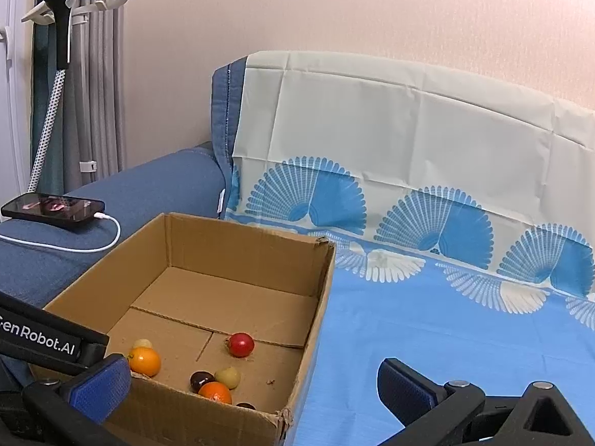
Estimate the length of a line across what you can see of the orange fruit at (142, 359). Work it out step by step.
True size ≈ 3.9 cm
Opposite edges: (128, 355), (160, 365)
Size in the image = √((160 - 128)² + (365 - 355)²) = 34 px
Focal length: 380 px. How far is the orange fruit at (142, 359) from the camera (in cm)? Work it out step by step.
Distance = focal length × true size / size in the image = 380 × 3.9 / 34 = 43.6 cm
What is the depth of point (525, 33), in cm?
63.1
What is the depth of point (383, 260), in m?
0.77
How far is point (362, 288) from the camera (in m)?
0.68
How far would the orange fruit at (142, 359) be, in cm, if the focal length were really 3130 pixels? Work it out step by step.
Distance = focal length × true size / size in the image = 3130 × 3.9 / 34 = 359.0 cm
